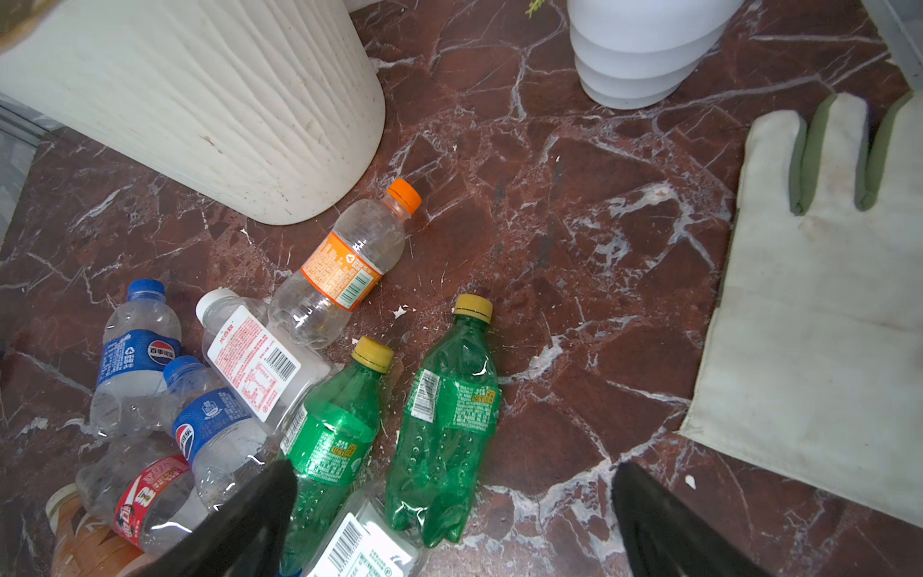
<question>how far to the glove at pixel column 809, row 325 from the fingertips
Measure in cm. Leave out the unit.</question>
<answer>26.1</answer>
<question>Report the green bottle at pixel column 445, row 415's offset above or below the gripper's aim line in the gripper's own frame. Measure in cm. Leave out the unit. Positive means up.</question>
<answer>-8.8</answer>
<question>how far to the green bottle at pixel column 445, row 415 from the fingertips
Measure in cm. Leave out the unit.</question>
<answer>13.8</answer>
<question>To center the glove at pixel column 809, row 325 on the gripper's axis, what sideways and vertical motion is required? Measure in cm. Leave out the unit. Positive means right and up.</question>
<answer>23.4, -2.4</answer>
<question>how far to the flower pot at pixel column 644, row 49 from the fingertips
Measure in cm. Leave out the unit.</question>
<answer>27.8</answer>
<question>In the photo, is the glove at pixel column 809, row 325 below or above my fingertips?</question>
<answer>above</answer>
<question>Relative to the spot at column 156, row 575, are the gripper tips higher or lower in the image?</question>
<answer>higher</answer>
